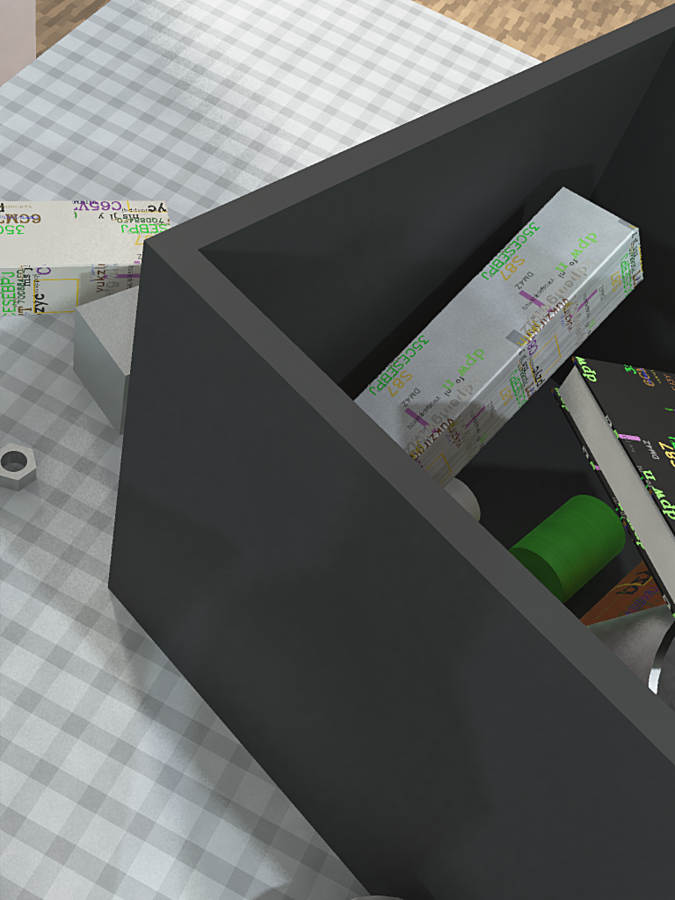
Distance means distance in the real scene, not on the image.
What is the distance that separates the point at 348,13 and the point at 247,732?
1.920ft

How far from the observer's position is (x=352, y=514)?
31.1 cm

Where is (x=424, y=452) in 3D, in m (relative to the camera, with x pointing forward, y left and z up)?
(0.436, -0.035, -0.001)

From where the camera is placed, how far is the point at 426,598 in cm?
30.3

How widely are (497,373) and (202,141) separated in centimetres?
34.1

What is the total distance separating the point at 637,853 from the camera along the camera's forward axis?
0.288m

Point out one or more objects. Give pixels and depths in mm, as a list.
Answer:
- cylinder (571, 545): 519 mm

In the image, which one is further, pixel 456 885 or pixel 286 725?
pixel 286 725

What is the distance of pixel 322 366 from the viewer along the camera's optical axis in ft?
1.508

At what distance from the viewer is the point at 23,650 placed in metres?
0.469

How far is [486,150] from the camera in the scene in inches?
16.63

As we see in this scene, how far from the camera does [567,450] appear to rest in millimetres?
604

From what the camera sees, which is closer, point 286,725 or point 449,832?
point 449,832

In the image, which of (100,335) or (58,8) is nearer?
(100,335)

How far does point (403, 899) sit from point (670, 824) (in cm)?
17.7

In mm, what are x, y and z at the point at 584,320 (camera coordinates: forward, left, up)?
(467, -108, 57)

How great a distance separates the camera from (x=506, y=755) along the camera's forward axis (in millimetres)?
312

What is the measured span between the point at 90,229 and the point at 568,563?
0.999ft
